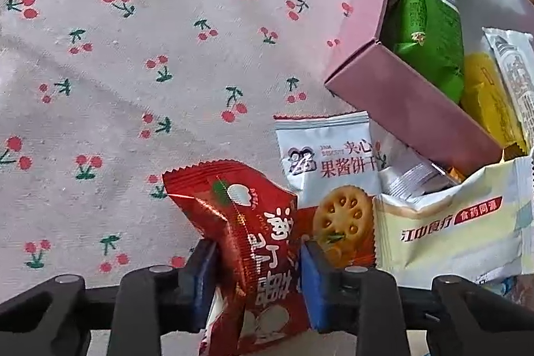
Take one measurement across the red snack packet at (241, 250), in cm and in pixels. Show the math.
True span ≈ 7.0 cm
Edges: (223, 160), (261, 349)
Span in pixels = √((261 - 223)² + (349 - 160)²) = 193 px
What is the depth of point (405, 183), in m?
0.201
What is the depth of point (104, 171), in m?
0.159
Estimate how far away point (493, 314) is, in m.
0.079
